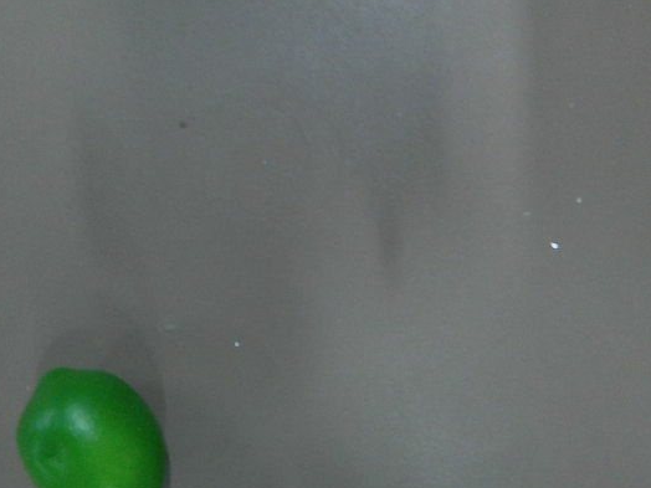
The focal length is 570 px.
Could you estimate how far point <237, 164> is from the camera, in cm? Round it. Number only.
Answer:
26
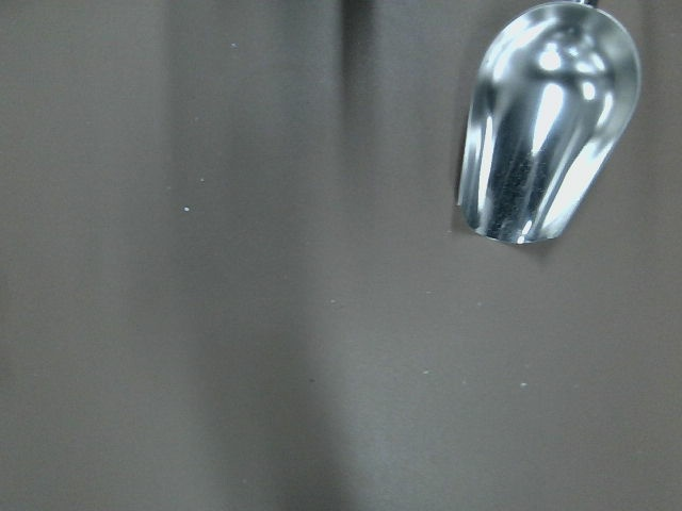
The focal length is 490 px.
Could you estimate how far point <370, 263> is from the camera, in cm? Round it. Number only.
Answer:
34
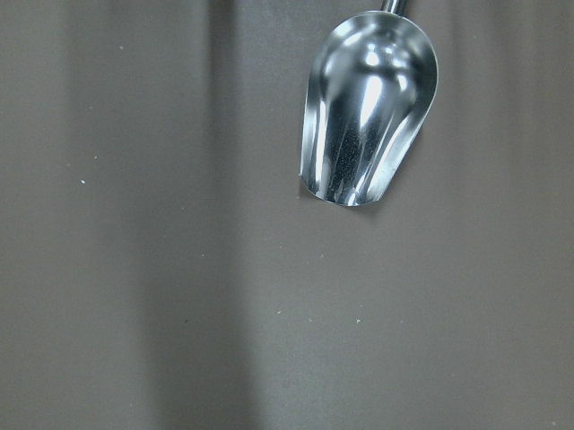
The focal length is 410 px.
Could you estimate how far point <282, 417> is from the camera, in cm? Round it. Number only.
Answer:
35
